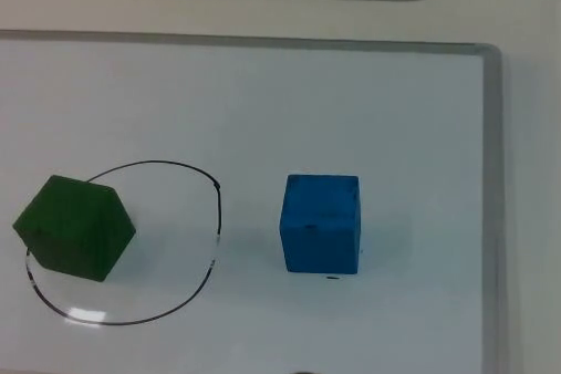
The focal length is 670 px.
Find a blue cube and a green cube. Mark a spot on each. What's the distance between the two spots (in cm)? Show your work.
Blue cube: pixel (321, 217), depth: about 42.9 cm
Green cube: pixel (74, 226), depth: about 44.0 cm
Offset in the image plane: about 16.0 cm
Depth offset = 44.0 - 42.9 = 1.1 cm
Distance = sqrt(offset in the image plane^2 + depth offset^2) = sqrt(16.0^2 + 1.1^2) = 16.0 cm
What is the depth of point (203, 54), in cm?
64.2
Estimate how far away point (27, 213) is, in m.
0.45
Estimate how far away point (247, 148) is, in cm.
55.2
